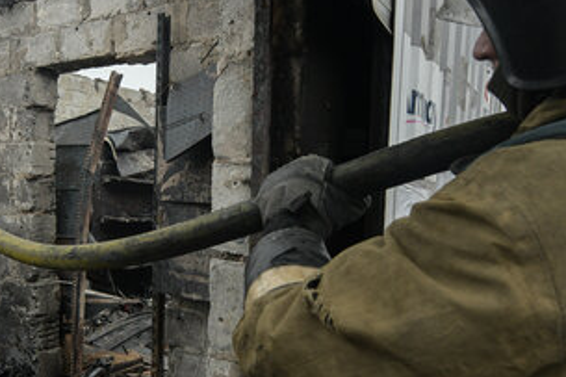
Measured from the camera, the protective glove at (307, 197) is 95.0 cm away.
